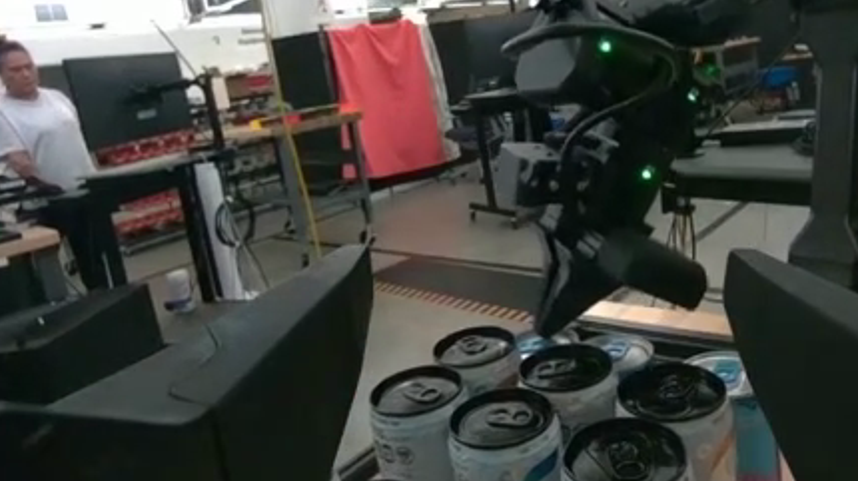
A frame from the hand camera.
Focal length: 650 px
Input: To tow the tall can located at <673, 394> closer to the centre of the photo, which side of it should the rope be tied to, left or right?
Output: left
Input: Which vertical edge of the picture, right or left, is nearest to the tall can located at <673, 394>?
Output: right
